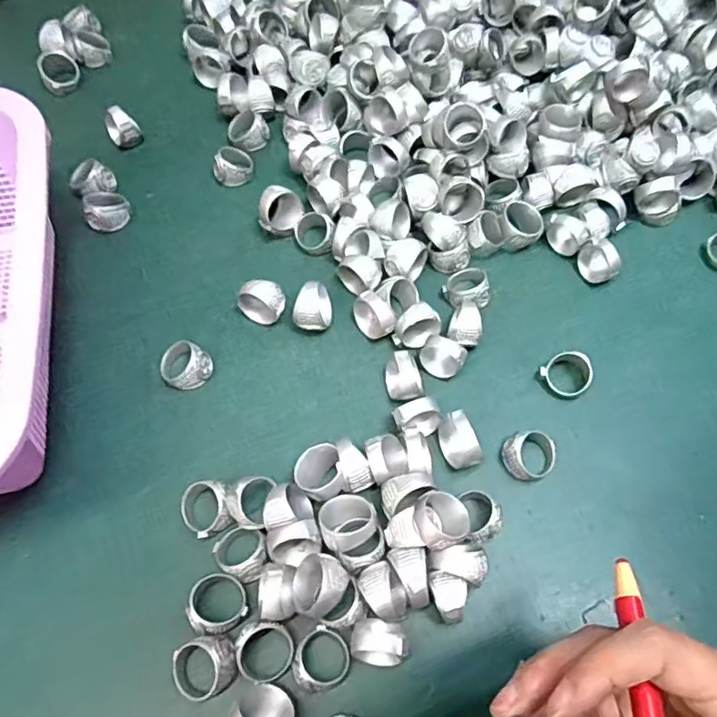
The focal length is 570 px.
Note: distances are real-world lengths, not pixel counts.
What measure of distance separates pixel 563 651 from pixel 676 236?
11.02 inches

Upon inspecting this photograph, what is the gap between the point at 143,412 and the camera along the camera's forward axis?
0.319m

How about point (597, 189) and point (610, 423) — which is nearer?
point (610, 423)

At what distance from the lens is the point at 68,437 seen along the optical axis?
312 millimetres

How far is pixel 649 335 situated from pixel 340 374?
18.2cm

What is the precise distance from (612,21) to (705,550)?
33.2 centimetres

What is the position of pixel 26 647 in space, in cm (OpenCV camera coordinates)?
(-15.2, 13.4, 27.1)

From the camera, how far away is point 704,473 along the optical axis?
0.940ft

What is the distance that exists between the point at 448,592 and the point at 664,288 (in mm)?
228

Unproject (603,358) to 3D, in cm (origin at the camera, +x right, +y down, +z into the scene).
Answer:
(14.2, 0.1, 31.6)

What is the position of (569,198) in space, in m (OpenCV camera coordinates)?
(0.136, -0.102, 0.357)

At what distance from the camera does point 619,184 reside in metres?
0.343

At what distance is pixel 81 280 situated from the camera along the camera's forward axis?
0.355 meters

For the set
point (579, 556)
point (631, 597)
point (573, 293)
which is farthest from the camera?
point (573, 293)

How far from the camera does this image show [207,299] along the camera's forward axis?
0.349 metres

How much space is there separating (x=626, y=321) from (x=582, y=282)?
0.115 ft

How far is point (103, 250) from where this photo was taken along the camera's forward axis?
1.194 feet

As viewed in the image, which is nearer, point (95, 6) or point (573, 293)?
point (573, 293)

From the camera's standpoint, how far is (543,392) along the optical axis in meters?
0.308

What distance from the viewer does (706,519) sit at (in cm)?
27.6

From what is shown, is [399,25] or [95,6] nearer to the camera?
[399,25]

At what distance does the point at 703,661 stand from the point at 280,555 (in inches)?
6.96

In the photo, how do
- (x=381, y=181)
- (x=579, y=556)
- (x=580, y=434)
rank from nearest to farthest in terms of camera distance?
(x=579, y=556) < (x=580, y=434) < (x=381, y=181)
